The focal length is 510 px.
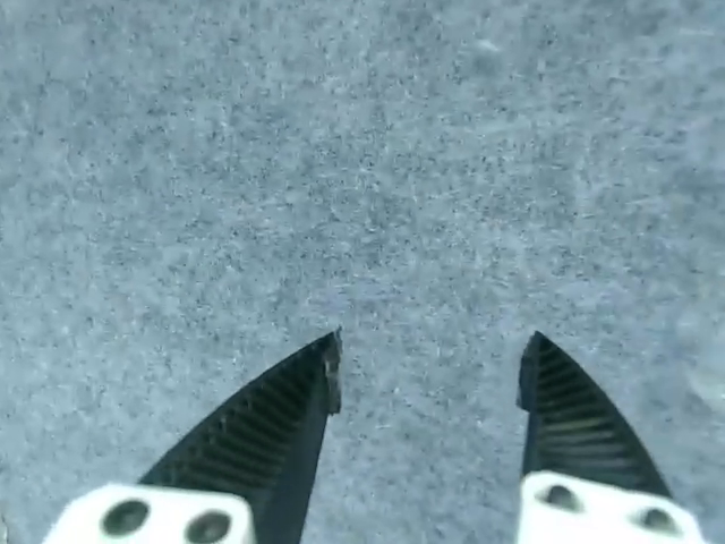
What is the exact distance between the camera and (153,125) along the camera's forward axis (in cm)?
17.9

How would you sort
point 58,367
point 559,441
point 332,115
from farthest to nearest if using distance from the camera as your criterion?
point 58,367, point 332,115, point 559,441

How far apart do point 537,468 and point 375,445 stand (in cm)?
11.0

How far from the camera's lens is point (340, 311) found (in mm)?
176

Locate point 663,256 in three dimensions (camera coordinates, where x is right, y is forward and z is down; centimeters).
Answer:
(8.5, 14.4, -0.4)

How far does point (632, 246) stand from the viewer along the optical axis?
0.479 ft

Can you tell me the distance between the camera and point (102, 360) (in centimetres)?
21.1

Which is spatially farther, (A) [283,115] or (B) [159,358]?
(B) [159,358]

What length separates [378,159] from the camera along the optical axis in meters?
0.16

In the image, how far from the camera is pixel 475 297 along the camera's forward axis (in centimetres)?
16.2

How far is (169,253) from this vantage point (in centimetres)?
19.0

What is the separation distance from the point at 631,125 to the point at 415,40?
0.06m

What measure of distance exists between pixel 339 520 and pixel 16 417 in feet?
0.51

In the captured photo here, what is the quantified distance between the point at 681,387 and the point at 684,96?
0.269ft

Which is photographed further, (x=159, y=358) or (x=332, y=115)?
(x=159, y=358)

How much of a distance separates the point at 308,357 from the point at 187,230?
8.8cm

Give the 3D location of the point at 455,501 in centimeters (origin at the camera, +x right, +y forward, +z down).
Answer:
(3.3, 18.1, 8.1)

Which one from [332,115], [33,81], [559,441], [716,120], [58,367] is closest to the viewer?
[559,441]

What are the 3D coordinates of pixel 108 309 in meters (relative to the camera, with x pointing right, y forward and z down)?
(-0.101, 0.204, 0.015)

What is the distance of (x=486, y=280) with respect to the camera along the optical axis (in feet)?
0.52

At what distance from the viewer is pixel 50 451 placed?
23.3cm

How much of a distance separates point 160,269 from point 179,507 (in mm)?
133

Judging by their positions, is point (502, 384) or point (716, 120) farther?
point (502, 384)
